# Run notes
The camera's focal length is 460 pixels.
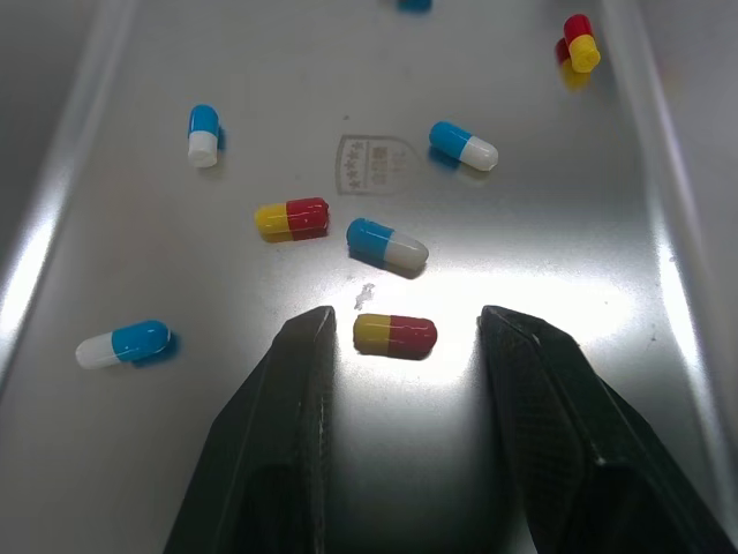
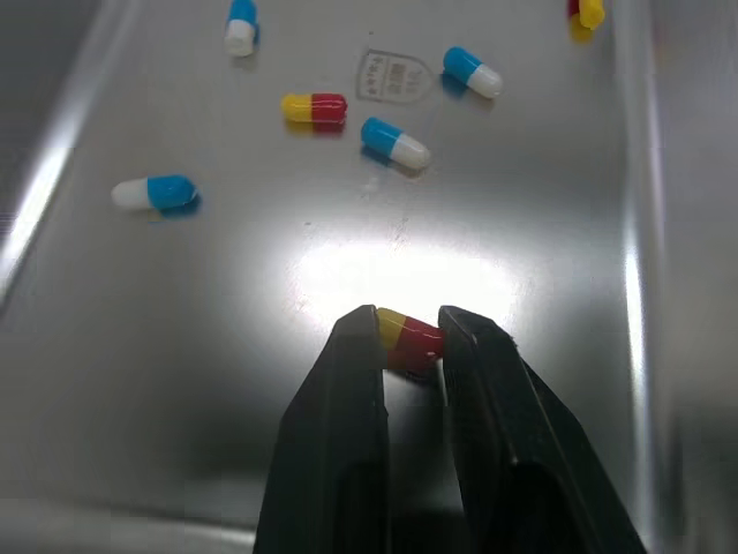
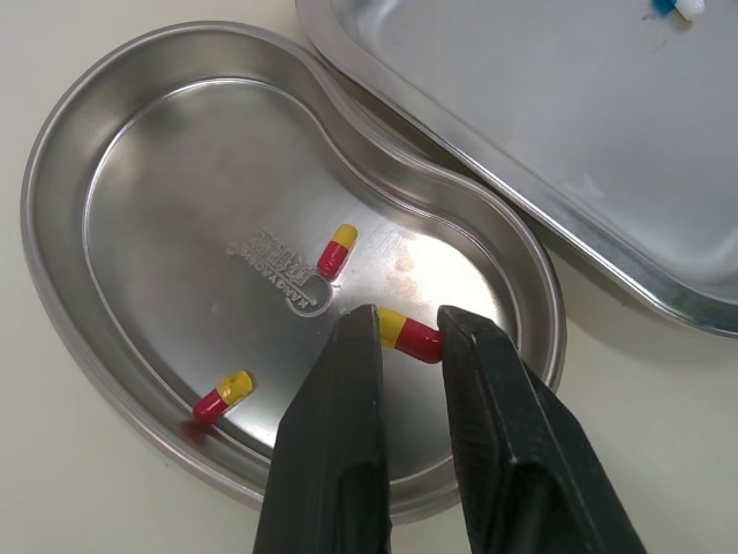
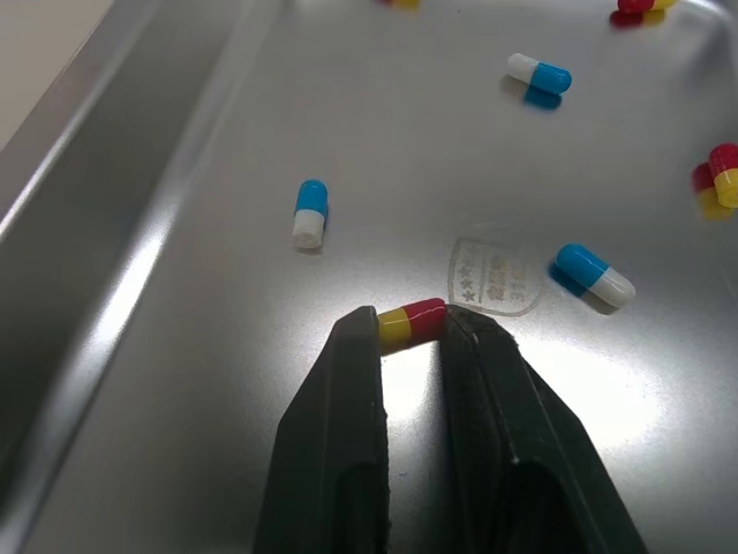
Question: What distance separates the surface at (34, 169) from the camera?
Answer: 3.3 in or so.

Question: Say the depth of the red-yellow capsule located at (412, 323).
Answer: Approximately 3.7 in.

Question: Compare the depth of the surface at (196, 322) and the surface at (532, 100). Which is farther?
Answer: Looks like the surface at (532, 100).

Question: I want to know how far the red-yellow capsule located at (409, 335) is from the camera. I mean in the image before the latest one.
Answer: I'd estimate 5.0 in.

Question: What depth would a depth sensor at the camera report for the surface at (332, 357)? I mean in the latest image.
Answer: Maybe 3.0 in.

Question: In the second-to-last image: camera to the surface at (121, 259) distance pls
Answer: It's roughly 6.0 in from the lens.

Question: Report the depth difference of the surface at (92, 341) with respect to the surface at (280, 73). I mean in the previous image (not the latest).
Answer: Around -1.3 in, I think.

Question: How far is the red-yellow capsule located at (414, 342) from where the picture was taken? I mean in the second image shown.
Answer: Roughly 3.7 in from the viewpoint.

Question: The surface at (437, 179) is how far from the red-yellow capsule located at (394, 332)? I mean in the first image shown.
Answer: roughly 1.7 in

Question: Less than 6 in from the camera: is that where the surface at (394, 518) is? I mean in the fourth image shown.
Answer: Yes.

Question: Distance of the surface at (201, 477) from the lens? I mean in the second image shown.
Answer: About 3.7 in from the camera.

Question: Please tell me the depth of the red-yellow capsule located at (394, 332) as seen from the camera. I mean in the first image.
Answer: 3.9 in, roughly.

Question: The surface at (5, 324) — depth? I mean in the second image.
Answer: The camera is 4.1 in from the surface at (5, 324).

